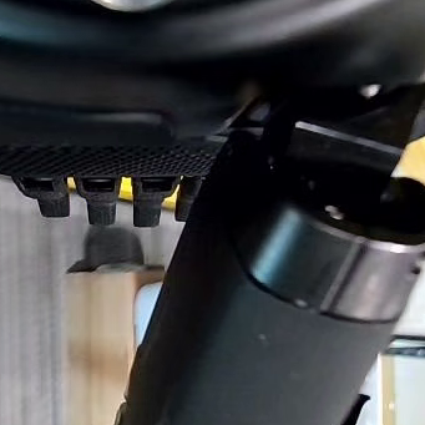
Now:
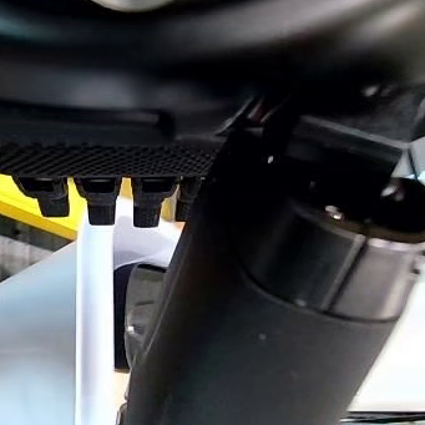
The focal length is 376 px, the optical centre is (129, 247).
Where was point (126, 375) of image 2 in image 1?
hidden
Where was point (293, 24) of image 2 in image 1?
on the gripper
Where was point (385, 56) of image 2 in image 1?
on the gripper
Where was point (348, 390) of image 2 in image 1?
on the gripper
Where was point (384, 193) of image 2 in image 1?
on the gripper
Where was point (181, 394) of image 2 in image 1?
on the gripper
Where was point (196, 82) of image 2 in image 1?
on the gripper
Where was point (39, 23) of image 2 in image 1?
on the gripper
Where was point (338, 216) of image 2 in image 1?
on the gripper
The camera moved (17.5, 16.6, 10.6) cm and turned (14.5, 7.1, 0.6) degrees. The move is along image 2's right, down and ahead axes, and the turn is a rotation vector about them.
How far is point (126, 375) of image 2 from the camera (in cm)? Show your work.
Match in image 1: hidden, so can't triangulate
Depth ≈ 44.3 cm
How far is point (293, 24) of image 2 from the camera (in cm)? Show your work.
Match in image 1: it moves with the camera, so can't triangulate
Depth ≈ 4.5 cm
